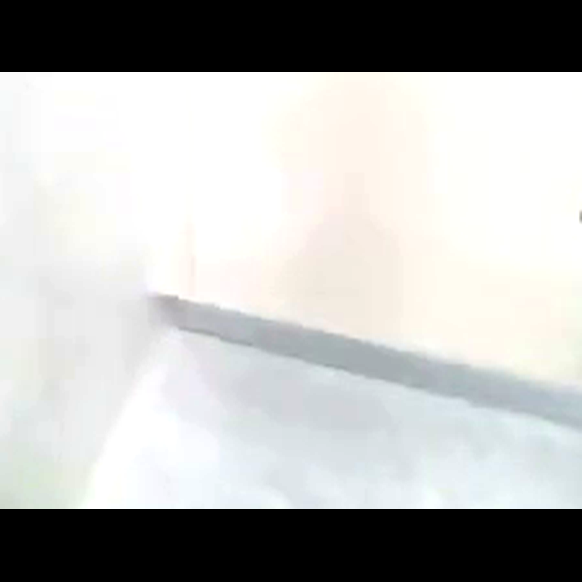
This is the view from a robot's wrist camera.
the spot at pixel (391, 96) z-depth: 668 mm
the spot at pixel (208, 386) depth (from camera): 965 mm
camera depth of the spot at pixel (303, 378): 983 mm
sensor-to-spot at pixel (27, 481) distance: 681 mm
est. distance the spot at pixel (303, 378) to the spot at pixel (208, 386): 111 mm
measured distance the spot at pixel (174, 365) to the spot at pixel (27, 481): 317 mm
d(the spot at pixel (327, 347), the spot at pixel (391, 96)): 378 mm
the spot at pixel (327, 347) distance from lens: 974 mm
